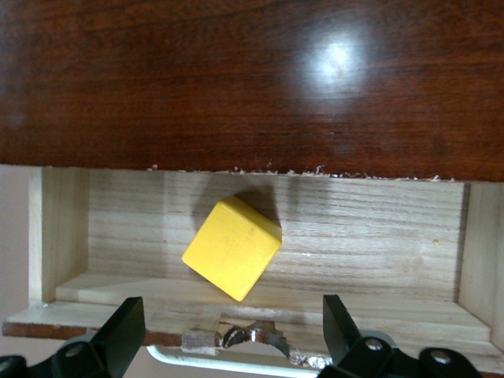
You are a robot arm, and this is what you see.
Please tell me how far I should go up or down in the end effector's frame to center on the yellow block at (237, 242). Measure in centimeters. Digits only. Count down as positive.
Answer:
-2.2
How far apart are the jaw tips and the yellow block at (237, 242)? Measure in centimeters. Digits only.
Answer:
4.2
